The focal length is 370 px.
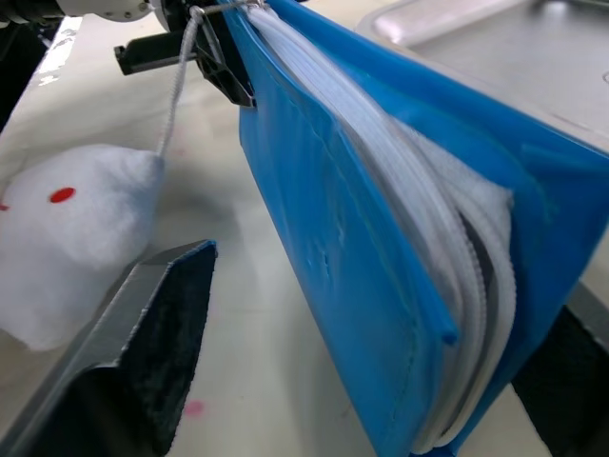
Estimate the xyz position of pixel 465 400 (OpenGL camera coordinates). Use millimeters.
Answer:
(30, -32, -67)

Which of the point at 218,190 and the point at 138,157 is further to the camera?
the point at 218,190

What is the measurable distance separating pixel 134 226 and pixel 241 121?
2.74 inches

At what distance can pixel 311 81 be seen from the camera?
92mm

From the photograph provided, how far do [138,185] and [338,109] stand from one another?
0.367ft

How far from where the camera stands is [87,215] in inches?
5.74

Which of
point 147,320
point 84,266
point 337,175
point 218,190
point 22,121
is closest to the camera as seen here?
point 147,320

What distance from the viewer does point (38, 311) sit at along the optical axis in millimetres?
139

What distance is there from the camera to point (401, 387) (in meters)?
0.07

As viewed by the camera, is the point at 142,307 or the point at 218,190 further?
the point at 218,190

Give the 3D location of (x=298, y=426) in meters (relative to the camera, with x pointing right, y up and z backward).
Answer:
(-0.001, -0.067, -0.123)

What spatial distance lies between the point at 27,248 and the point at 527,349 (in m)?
0.16

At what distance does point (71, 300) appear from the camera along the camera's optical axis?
144 mm

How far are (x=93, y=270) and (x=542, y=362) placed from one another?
0.15 meters

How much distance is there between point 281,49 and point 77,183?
4.06 inches

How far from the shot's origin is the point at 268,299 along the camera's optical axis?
158 millimetres

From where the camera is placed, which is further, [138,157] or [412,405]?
[138,157]

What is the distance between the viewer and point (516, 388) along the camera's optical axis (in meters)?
0.07

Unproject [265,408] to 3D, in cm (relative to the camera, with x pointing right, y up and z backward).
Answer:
(-1.3, -6.5, -13.0)

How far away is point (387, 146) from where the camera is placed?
0.233ft

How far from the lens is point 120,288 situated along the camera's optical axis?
0.07 metres

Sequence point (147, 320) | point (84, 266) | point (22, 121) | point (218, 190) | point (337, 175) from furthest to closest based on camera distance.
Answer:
point (22, 121)
point (218, 190)
point (84, 266)
point (337, 175)
point (147, 320)

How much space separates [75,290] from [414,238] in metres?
0.14
